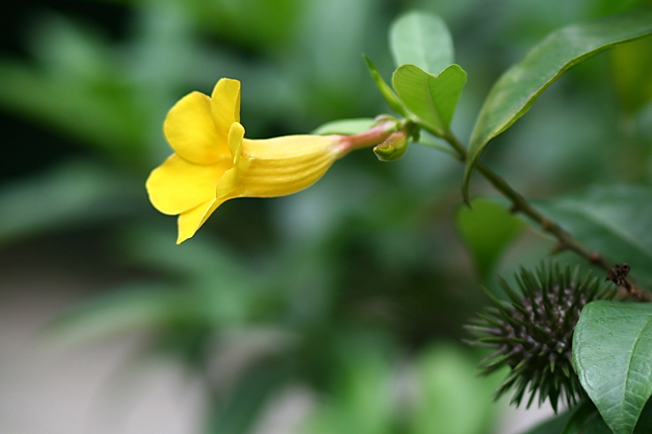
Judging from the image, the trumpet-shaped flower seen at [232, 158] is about 6.5 cm long.
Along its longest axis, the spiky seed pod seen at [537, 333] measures 3.8 cm.
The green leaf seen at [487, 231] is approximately 2.1 cm in width.
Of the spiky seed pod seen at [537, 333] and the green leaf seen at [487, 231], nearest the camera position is the spiky seed pod.
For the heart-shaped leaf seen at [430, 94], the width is 1.9 cm.
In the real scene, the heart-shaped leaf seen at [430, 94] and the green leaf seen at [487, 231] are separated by 7.8 cm, point to point.
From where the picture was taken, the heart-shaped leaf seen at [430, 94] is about 24.7 cm away.
